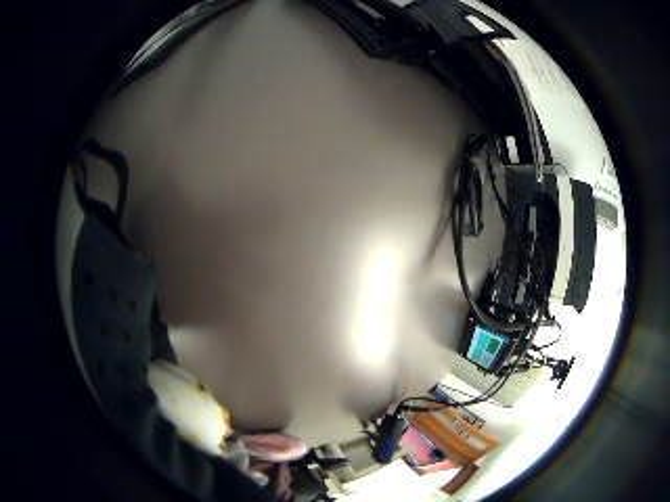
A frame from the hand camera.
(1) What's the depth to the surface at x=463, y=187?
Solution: Roughly 13.6 cm.
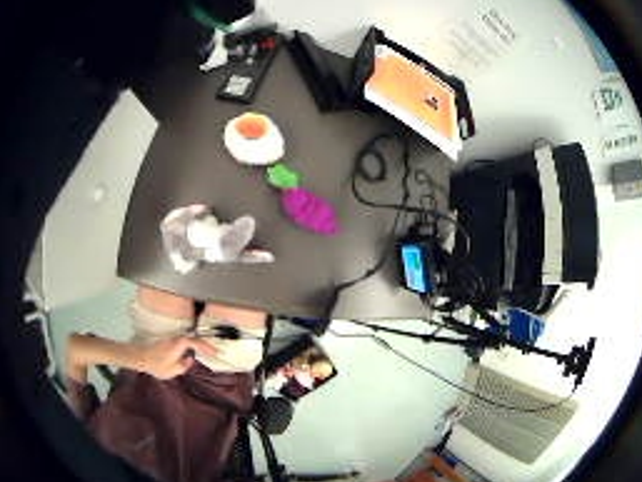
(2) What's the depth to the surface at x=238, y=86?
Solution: Roughly 33.6 cm.
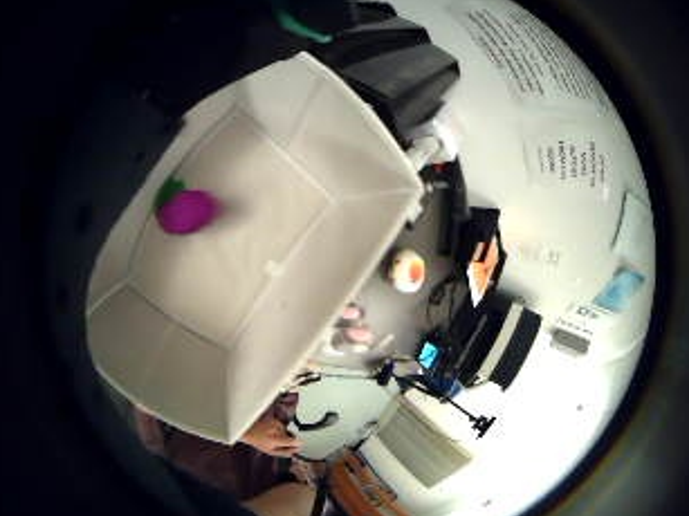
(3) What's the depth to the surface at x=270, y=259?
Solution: Roughly 28.1 cm.
